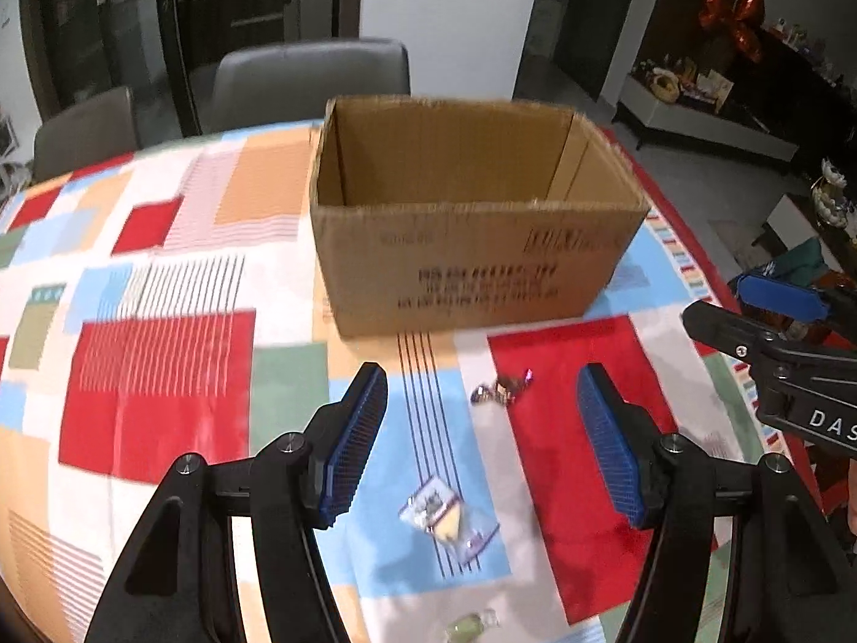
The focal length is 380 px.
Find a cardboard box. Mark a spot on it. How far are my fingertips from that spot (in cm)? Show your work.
Where the fingertips would meet: at (481, 372), depth ≈ 13.1 cm
Cardboard box: at (453, 214), depth ≈ 21.7 cm
Ahead = object depth - fingertip depth = 21.7 - 13.1 = 8.6 cm
Right of the fingertips ≈ -1.6 cm
Down from the fingertips ≈ -6.9 cm
Straight-line distance = sqrt(ahead^2 + right^2 + down^2) = sqrt(8.6^2 + (-1.6)^2 + (-6.9)^2) = 11.1 cm
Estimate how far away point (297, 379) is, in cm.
27.9
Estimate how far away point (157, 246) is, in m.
0.330
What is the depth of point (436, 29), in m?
1.092
